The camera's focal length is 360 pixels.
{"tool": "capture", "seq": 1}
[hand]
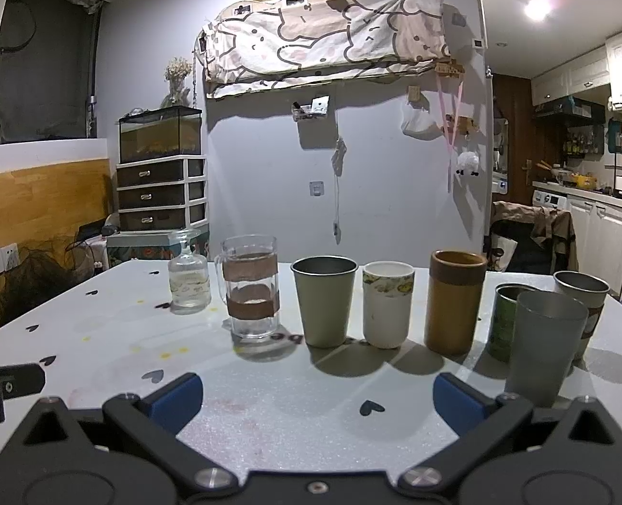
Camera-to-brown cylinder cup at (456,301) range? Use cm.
38.1
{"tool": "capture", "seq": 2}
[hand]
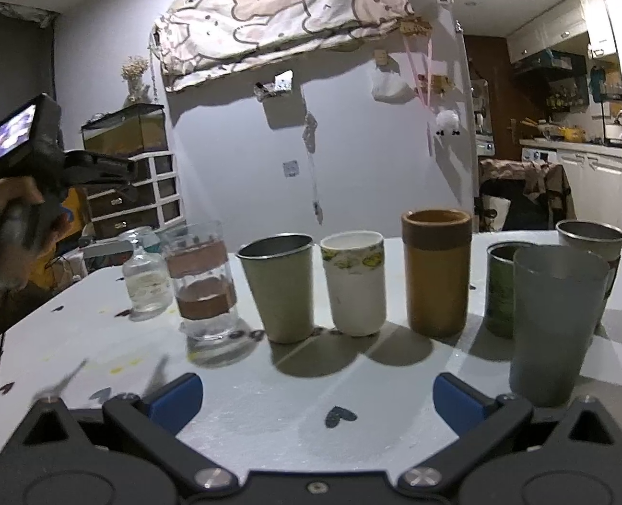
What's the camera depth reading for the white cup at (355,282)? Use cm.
32.7
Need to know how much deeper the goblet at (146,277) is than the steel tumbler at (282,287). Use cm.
15.4
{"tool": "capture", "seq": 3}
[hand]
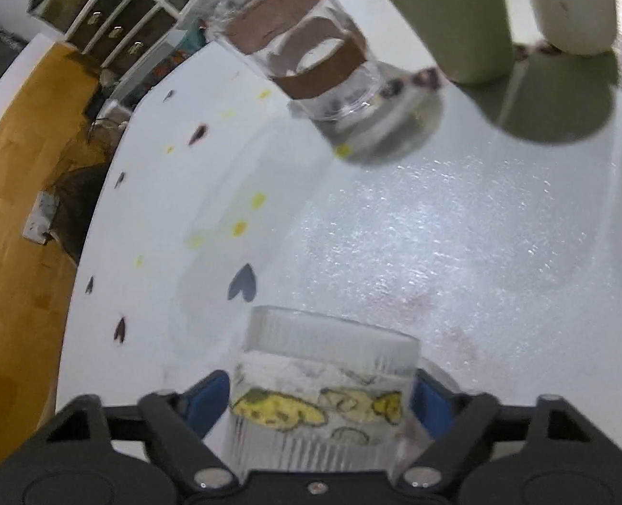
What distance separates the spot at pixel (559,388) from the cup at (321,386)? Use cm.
10.1
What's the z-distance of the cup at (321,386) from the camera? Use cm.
9.6
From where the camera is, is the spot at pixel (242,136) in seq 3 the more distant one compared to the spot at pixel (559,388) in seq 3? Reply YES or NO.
YES
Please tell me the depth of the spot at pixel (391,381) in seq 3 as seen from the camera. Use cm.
10.0
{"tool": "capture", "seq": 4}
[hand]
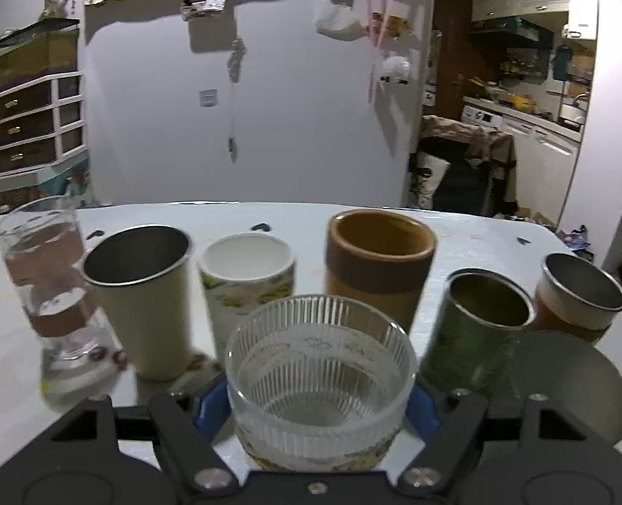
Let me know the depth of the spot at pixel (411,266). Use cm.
19.8
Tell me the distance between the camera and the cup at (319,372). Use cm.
14.0
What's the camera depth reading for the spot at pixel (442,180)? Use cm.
115.9
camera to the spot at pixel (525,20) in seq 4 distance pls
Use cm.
184.7
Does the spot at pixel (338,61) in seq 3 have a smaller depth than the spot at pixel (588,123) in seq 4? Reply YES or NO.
YES
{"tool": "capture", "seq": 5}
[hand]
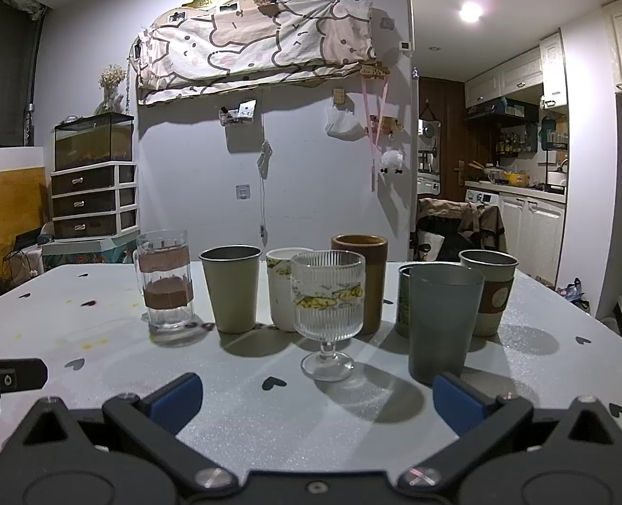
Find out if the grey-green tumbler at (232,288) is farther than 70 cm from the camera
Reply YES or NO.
NO
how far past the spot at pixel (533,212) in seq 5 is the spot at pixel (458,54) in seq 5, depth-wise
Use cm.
35.4
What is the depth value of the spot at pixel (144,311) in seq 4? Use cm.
20.5
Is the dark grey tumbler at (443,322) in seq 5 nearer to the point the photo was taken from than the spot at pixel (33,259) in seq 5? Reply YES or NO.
YES
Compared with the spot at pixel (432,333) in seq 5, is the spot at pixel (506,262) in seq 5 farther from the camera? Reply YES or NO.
YES
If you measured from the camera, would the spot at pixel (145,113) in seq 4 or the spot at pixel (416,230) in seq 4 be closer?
spot at pixel (416,230) in seq 4
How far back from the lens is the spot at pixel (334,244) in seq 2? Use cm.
35.7
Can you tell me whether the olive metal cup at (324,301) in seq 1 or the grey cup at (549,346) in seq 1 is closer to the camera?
grey cup
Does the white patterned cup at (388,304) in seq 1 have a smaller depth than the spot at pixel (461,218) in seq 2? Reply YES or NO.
NO
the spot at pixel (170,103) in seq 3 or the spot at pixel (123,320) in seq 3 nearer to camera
spot at pixel (123,320) in seq 3
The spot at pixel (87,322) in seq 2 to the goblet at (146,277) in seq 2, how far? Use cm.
13.9
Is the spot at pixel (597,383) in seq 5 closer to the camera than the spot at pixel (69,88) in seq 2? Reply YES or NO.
YES
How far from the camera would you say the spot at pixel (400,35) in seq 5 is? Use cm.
117.7
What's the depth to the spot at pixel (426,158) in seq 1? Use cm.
122.4
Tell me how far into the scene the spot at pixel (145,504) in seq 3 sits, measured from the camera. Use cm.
4.2
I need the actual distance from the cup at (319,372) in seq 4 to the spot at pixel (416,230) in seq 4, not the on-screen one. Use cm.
13.3
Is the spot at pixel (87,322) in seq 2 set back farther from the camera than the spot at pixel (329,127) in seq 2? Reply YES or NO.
NO
